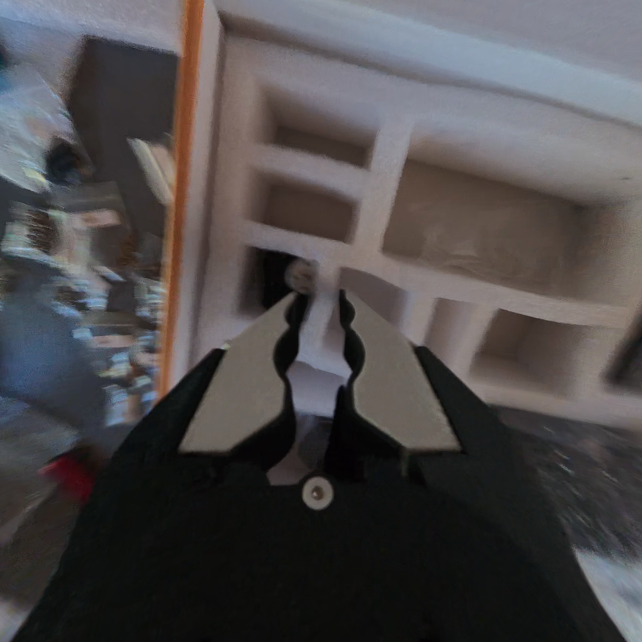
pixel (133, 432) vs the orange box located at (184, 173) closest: pixel (133, 432)
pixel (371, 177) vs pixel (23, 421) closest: pixel (371, 177)
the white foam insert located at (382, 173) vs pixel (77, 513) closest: the white foam insert located at (382, 173)
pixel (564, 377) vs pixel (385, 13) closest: pixel (385, 13)
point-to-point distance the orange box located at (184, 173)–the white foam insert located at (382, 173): 8.9 centimetres
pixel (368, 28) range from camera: 10.3 centimetres
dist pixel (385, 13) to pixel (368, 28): 0.7 centimetres
